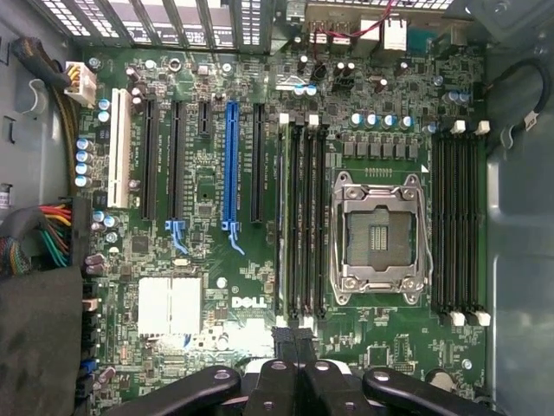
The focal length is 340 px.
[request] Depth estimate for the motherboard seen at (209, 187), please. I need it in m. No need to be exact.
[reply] 0.26 metres
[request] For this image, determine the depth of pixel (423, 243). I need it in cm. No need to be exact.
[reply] 27 centimetres
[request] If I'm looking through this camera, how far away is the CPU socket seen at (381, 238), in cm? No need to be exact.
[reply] 27 centimetres
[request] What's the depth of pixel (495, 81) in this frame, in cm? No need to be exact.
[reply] 26 centimetres
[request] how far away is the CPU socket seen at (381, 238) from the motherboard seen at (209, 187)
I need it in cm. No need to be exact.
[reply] 14 centimetres
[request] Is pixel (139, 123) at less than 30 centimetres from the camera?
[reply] Yes
